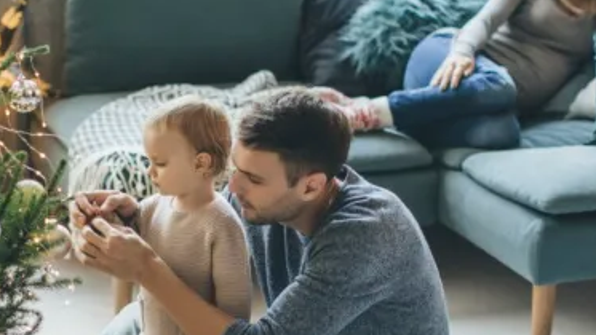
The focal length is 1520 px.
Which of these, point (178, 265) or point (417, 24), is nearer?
point (178, 265)

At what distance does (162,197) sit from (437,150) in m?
1.51

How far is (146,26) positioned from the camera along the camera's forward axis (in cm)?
450

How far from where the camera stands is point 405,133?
4145mm

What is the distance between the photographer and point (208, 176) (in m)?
2.64

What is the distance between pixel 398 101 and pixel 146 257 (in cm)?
164

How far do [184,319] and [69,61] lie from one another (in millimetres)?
2114

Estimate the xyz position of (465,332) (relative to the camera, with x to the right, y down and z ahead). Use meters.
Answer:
(0.42, 0.41, 3.81)

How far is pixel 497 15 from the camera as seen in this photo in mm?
4335

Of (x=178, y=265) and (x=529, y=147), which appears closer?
(x=178, y=265)

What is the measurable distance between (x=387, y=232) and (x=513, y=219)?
115cm

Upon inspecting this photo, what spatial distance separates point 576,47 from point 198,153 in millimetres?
2025

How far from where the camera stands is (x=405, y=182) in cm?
401

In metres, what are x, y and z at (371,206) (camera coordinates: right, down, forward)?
(0.13, 0.07, 2.64)

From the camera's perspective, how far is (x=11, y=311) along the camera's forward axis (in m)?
2.39

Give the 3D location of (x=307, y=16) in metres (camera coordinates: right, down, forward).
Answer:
(0.03, -0.47, 4.70)

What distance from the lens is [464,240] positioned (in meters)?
4.56

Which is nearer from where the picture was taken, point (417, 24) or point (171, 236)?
point (171, 236)

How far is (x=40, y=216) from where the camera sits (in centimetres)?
246

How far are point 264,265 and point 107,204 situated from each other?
359 mm

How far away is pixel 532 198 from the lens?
3.63 m
